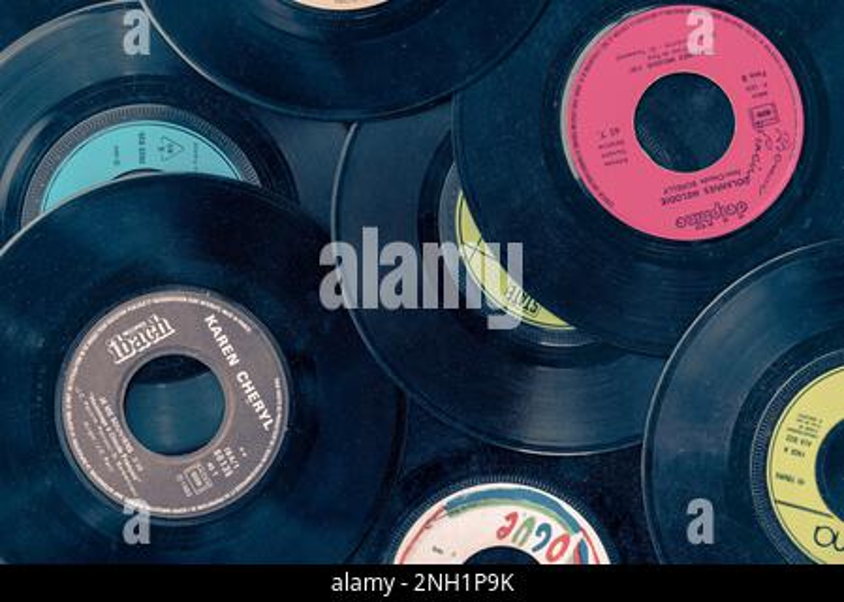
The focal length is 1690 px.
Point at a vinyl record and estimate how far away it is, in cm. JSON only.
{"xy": [470, 309], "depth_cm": 64.4}
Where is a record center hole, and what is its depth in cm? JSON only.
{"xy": [685, 123], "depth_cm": 62.4}
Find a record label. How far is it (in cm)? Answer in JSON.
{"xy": [132, 153], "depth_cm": 65.6}
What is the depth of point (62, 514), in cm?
61.2
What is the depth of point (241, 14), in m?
0.613
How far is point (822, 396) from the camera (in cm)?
61.0
